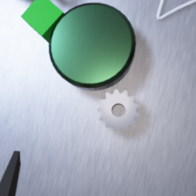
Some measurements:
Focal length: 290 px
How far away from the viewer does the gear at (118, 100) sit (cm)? 28.1
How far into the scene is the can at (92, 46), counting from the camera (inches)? 10.8
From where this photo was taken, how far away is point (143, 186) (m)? 0.295
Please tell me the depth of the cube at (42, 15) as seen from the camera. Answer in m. 0.284
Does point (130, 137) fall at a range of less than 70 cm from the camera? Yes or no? yes
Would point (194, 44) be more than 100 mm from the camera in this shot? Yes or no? yes
